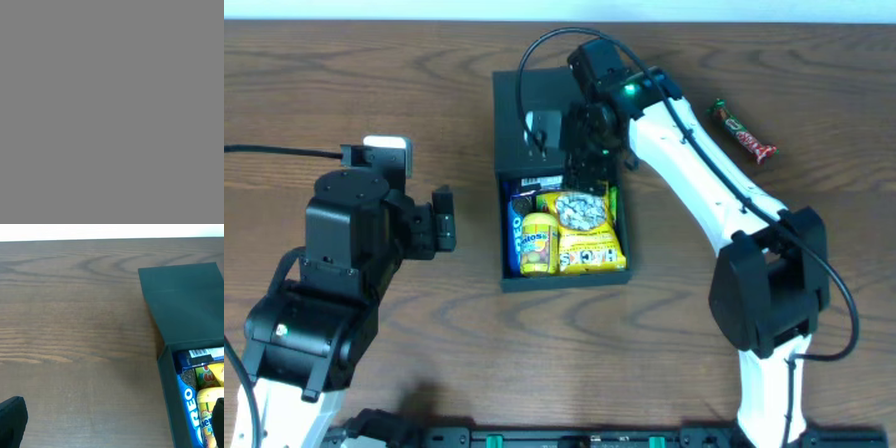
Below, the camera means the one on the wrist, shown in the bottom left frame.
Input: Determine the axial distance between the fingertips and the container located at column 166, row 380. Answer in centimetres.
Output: About 21.3 cm.
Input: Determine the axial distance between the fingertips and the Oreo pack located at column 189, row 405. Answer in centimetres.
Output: About 16.7 cm.
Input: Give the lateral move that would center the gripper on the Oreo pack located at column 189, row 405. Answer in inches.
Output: Right by 4.5 in.
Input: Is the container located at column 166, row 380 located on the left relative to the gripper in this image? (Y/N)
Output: N.
